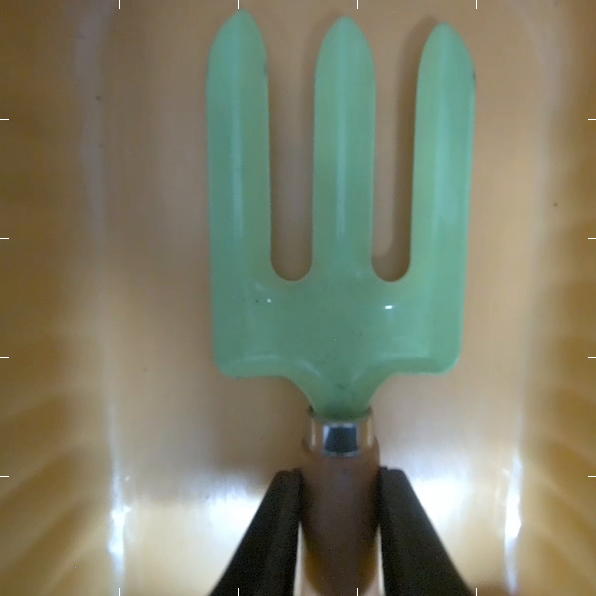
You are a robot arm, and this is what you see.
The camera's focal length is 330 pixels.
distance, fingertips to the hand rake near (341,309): 48 mm
